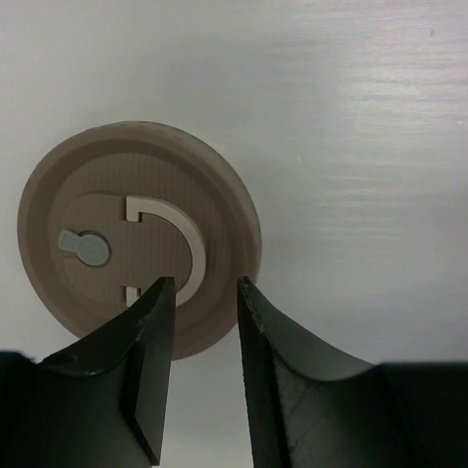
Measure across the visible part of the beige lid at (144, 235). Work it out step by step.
Real size ≈ 11.3 cm
Edge pixels: (20, 208), (258, 261)
Size in the image = √((258 − 20)² + (261 − 208)²) = 244 px
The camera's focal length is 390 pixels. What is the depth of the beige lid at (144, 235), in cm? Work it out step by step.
Depth = focal length × real size ÷ size in the image = 390 × 11.3 ÷ 244 = 18.1 cm
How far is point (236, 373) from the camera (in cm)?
20.9
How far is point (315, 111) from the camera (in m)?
0.156
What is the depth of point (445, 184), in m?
0.155
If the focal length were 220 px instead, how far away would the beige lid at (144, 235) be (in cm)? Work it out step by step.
Depth = focal length × real size ÷ size in the image = 220 × 11.3 ÷ 244 = 10.2 cm
